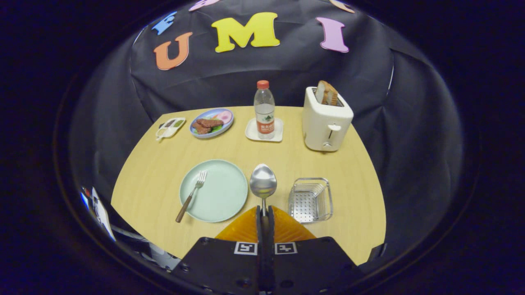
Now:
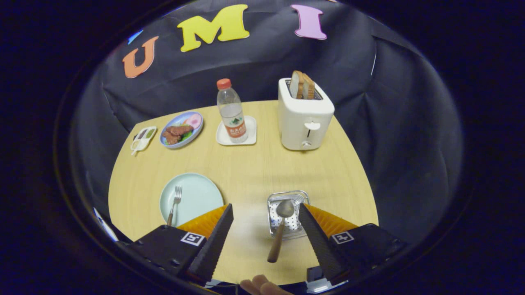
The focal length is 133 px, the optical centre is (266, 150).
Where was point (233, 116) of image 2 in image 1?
[267, 114]
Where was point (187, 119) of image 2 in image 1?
[217, 115]
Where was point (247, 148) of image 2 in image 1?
[273, 144]
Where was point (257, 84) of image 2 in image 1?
[285, 90]
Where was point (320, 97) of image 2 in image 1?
[342, 105]
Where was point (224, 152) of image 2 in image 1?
[251, 146]
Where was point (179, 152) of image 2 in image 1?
[208, 142]
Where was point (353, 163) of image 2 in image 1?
[367, 167]
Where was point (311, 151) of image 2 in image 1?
[331, 153]
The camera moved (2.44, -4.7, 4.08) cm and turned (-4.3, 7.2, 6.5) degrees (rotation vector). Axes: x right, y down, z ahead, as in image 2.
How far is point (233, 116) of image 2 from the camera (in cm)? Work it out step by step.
In image 1: (267, 114)
Lens distortion: too large to triangulate
Depth by eye ≈ 31.7 cm
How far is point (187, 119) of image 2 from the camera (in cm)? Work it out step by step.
In image 1: (217, 115)
Lens distortion: too large to triangulate
Depth by eye ≈ 49.4 cm
